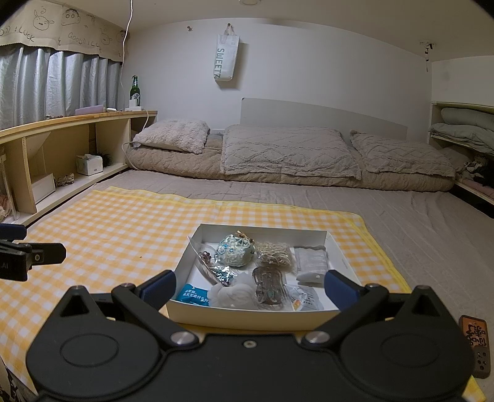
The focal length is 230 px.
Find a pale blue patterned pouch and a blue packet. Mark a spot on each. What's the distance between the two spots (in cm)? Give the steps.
Pale blue patterned pouch: at (236, 250), depth: about 47.3 cm
Blue packet: at (193, 294), depth: about 36.0 cm
Gap across the image: about 8.9 cm
Depth gap = 47.3 - 36.0 = 11.3 cm
Total distance = sqrt(gap across the image^2 + depth gap^2) = sqrt(8.9^2 + 11.3^2) = 14.4 cm
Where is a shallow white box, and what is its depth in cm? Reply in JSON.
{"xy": [309, 237], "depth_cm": 55.5}
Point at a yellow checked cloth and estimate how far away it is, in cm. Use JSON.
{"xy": [123, 222], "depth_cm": 60.2}
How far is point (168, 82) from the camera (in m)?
1.247
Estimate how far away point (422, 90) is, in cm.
115.7
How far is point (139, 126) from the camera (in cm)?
117.3
